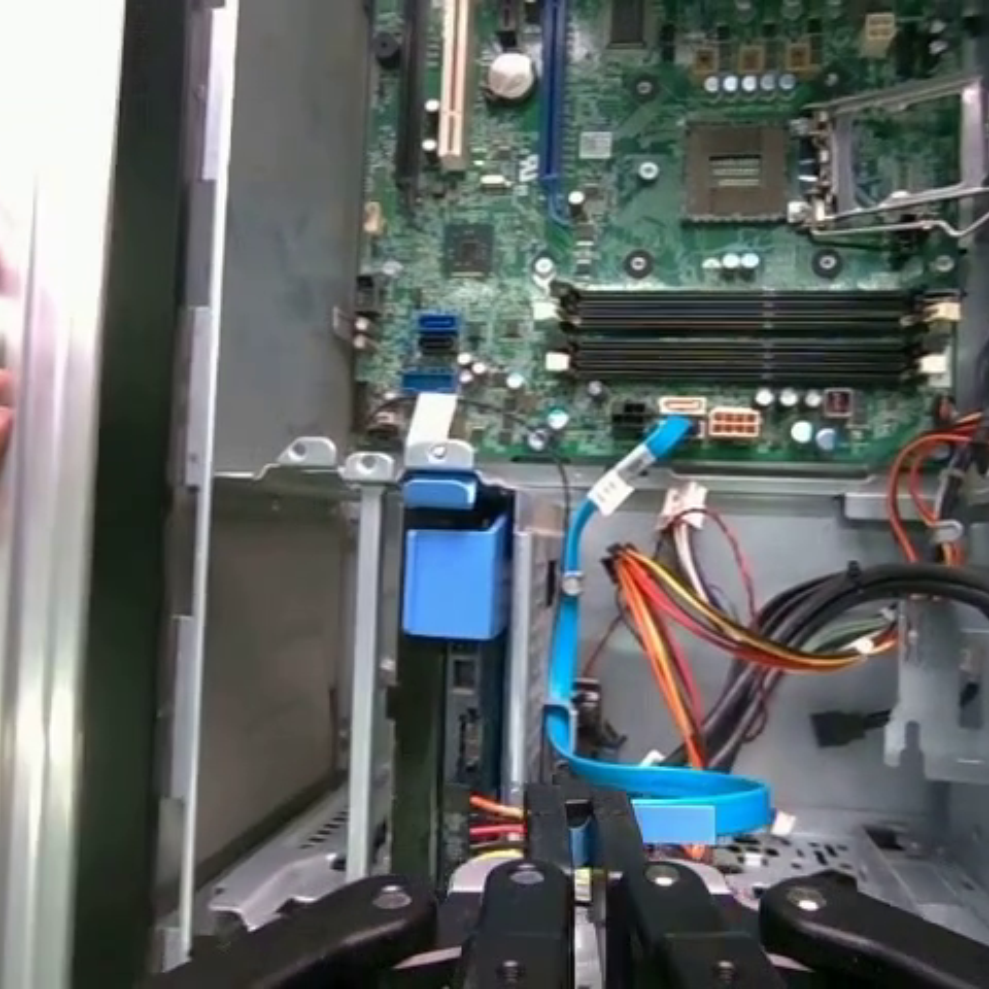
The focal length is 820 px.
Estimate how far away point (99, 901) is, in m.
0.191
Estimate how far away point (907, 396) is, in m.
0.316
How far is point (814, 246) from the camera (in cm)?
32.4
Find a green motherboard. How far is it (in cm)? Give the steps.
Position in the image: (602, 252)
Edge pixels: (365, 217), (956, 237)
Size in pixels = √((956 - 365)² + (237 - 217)²) = 591 px
Actual size ≈ 23.9 cm
Distance from the camera = focal length · actual size / size in pixels = 820 · 23.9 / 591 = 33.2 cm
